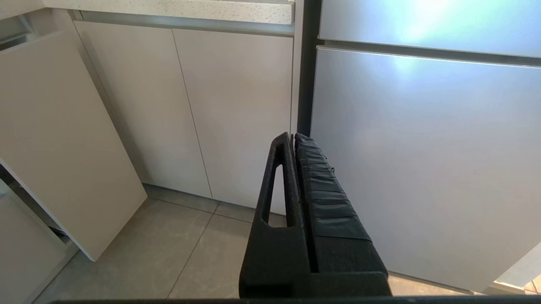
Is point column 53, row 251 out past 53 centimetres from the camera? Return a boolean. true
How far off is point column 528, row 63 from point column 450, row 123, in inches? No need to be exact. I'd say 6 inches.
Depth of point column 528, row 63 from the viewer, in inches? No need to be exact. The camera is 18 inches from point column 528, row 63.
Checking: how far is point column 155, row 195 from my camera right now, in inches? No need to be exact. 46 inches, roughly.
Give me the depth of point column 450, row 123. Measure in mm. It's roughly 534 millimetres from the lens.
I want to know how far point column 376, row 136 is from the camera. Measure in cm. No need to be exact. Approximately 60 centimetres.
